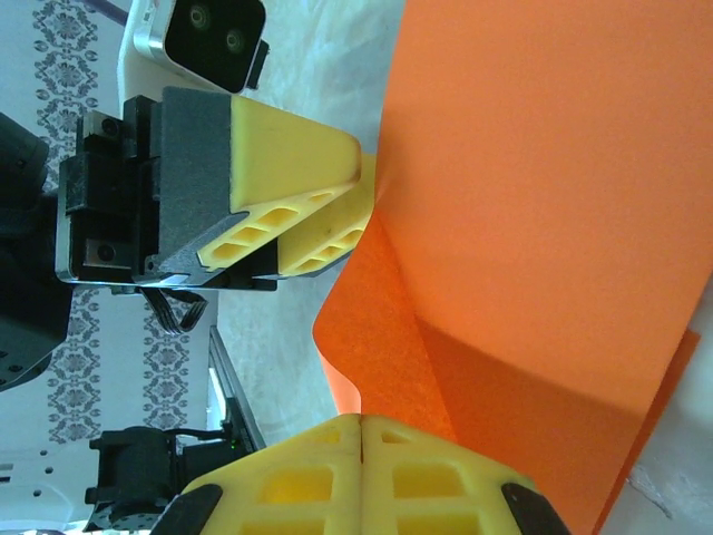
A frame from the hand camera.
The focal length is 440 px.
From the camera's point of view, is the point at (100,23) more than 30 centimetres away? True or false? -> True.
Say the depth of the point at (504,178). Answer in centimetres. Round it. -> ~13 centimetres.
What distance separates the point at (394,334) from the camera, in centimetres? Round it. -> ~14 centimetres.
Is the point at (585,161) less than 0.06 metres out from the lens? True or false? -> False.
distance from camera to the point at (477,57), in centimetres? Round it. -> ~14 centimetres.
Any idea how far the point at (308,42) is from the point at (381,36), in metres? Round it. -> ~0.12 metres.
